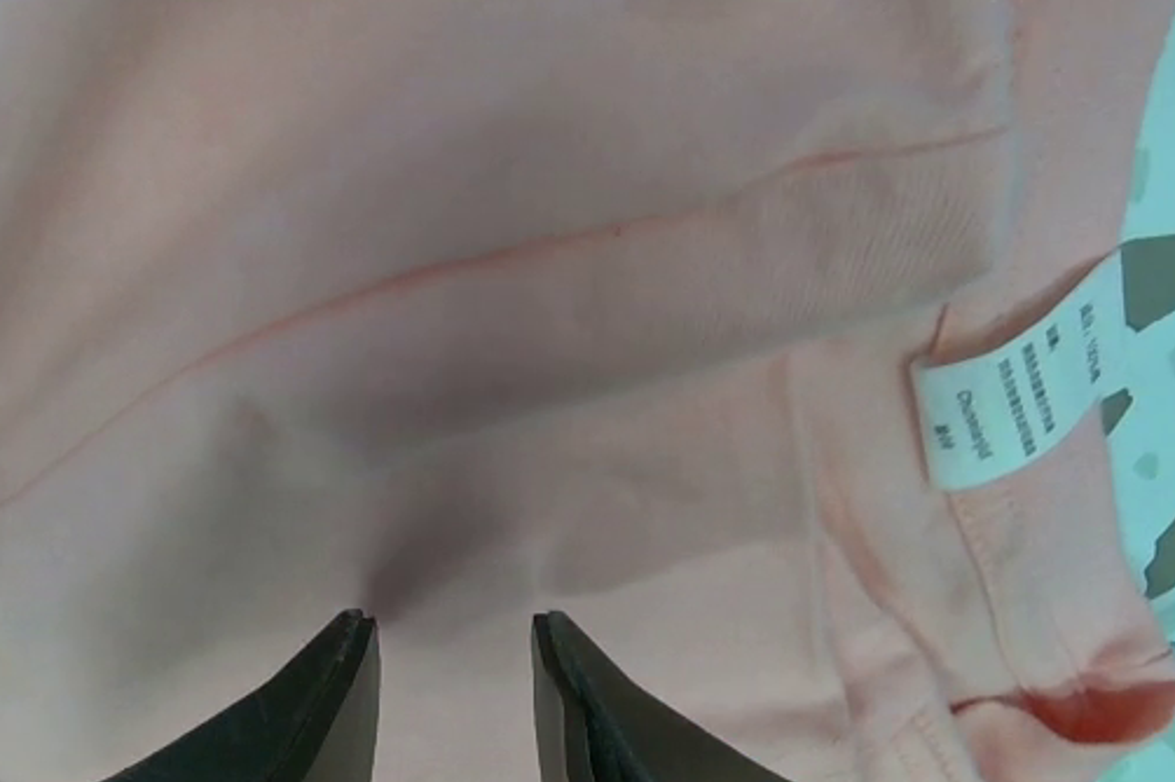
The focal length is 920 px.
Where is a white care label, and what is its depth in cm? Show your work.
Position in the image: (995, 408)
Opposite edges: (925, 439), (1124, 329)
Apparent size = √((1124 − 925)² + (439 − 329)²) = 227 px
Real size ≈ 3.5 cm
Distance = focal length × real size ÷ apparent size = 920 × 3.5 ÷ 227 = 14.2 cm
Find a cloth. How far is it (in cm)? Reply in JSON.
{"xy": [169, 307], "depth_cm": 12.2}
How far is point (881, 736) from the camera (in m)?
0.204
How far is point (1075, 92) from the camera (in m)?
0.123
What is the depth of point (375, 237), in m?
0.117
